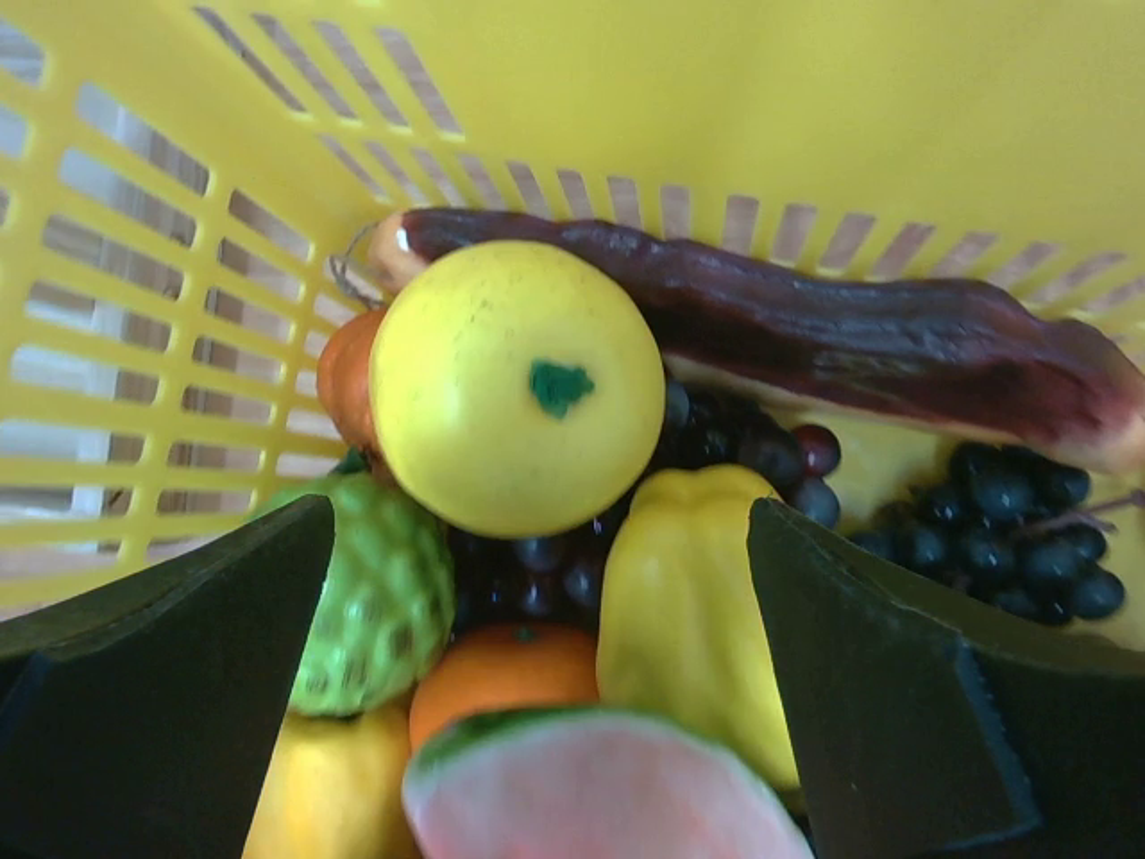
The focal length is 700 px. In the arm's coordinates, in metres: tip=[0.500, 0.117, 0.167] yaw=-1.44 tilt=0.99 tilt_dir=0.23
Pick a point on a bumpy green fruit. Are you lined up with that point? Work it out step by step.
Bumpy green fruit: pixel (383, 616)
Spot straight below the gripper: (556, 514)
Gap right in the image ≈ -0.055 m
Gap up in the image ≈ -0.030 m
Image right, in the arm's axes = (cos(yaw), sin(yaw)) = (cos(-1.44), sin(-1.44)) = (0.130, -0.991)
Image up, in the arm's axes = (-sin(yaw), cos(yaw)) = (0.991, 0.130)
Move = gap right * image right + gap up * image up = -0.055 * (0.130, -0.991) + (-0.030) * (0.991, 0.130) = (-0.037, 0.051) m
Target = tip + move = (0.500, 0.117) + (-0.037, 0.051) = (0.463, 0.168) m
Distance to move = sqrt((-0.037)^2 + 0.051^2) = 0.063 m
Lined up (within 0.02 m)? 0.063 >= 0.02, so no
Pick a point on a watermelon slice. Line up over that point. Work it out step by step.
Watermelon slice: pixel (550, 782)
Spot straight below the gripper: (556, 514)
Gap right in the image ≈ 0.003 m
Gap up in the image ≈ -0.054 m
Image right, in the arm's axes = (cos(yaw), sin(yaw)) = (cos(-1.44), sin(-1.44)) = (0.130, -0.991)
Image up, in the arm's axes = (-sin(yaw), cos(yaw)) = (0.991, 0.130)
Move = gap right * image right + gap up * image up = 0.003 * (0.130, -0.991) + (-0.054) * (0.991, 0.130) = (-0.053, -0.010) m
Target = tip + move = (0.500, 0.117) + (-0.053, -0.010) = (0.447, 0.107) m
Distance to move = sqrt((-0.053)^2 + (-0.010)^2) = 0.054 m
Lined up to begin with (within 0.02 m)? 0.054 >= 0.02, so no
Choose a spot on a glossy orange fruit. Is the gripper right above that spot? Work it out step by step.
Glossy orange fruit: pixel (503, 666)
Spot straight below the gripper: (556, 514)
Gap right in the image ≈ -0.026 m
Gap up in the image ≈ -0.049 m
Image right, in the arm's axes = (cos(yaw), sin(yaw)) = (cos(-1.44), sin(-1.44)) = (0.130, -0.991)
Image up, in the arm's axes = (-sin(yaw), cos(yaw)) = (0.991, 0.130)
Move = gap right * image right + gap up * image up = -0.026 * (0.130, -0.991) + (-0.049) * (0.991, 0.130) = (-0.052, 0.019) m
Target = tip + move = (0.500, 0.117) + (-0.052, 0.019) = (0.448, 0.136) m
Distance to move = sqrt((-0.052)^2 + 0.019^2) = 0.055 m
Lined up (within 0.02 m)? 0.055 >= 0.02, so no
